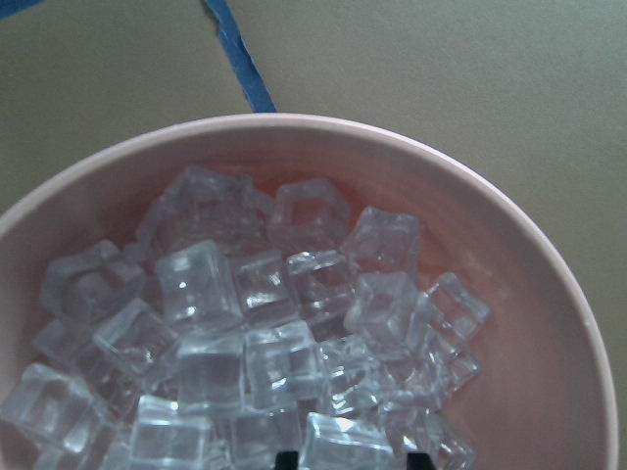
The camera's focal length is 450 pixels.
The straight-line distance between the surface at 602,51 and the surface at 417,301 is one hundred seventy-three millimetres.
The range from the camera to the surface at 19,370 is one hundred fifty-one millimetres.
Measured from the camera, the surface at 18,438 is one hundred fifty-three millimetres away.
